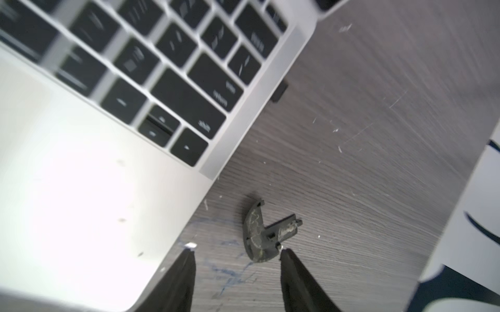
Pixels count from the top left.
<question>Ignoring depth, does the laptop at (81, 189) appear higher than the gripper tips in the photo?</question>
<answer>Yes.</answer>
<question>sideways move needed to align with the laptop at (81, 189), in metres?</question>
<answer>Just about 0.084 metres to the left.</answer>
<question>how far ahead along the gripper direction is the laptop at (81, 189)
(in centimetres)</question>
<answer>1.1 centimetres in the pointing direction.</answer>
